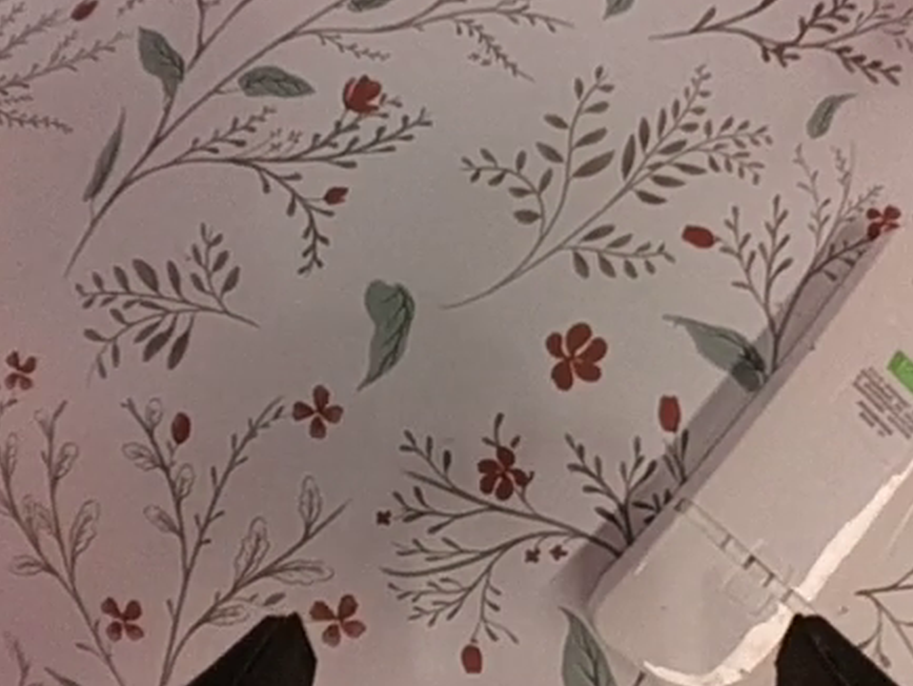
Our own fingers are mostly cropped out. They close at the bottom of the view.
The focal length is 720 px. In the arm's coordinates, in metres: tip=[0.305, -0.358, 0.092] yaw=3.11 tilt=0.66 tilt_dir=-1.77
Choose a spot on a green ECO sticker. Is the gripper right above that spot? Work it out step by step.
Green ECO sticker: pixel (909, 375)
Going straight down, the gripper lands at: (500, 567)
Error right in the image ≈ 0.109 m
Error up in the image ≈ 0.047 m
Image right, in the arm's axes = (cos(yaw), sin(yaw)) = (cos(3.11), sin(3.11)) = (-1.000, 0.032)
Image up, in the arm's axes = (-sin(yaw), cos(yaw)) = (-0.032, -1.000)
Move = error right × image right + error up × image up = 0.109 × (-1.000, 0.032) + 0.047 × (-0.032, -1.000) = (-0.111, -0.044) m
Target = tip + move = (0.305, -0.358) + (-0.111, -0.044) = (0.194, -0.402) m
Distance to move = √((-0.111)² + (-0.044)²) = 0.119 m
Lined up (within 0.02 m)? 0.119 ≥ 0.02, so no
